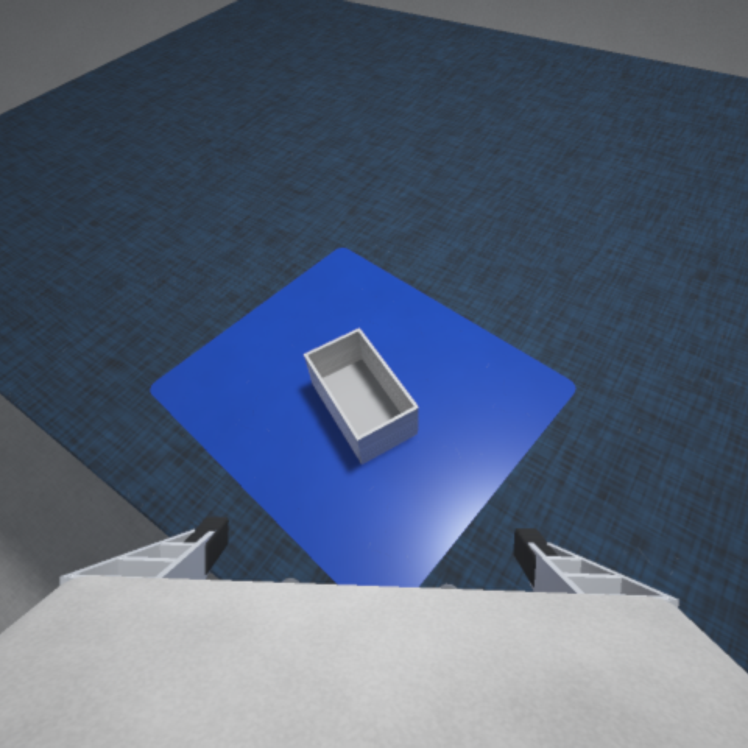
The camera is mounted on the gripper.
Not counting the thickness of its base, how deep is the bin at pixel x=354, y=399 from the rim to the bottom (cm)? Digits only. 4.4
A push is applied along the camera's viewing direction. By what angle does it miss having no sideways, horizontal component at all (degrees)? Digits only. 35
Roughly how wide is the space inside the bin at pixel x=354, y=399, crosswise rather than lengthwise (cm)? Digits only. 5.4
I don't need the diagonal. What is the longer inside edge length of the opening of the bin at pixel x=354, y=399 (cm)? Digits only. 9.9
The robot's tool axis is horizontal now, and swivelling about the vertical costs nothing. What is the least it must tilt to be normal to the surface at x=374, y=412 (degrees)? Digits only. 90
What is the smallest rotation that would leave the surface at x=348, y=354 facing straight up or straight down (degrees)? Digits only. 90
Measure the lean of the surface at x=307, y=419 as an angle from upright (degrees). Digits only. 90
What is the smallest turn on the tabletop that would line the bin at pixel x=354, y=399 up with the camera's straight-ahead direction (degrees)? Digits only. 25
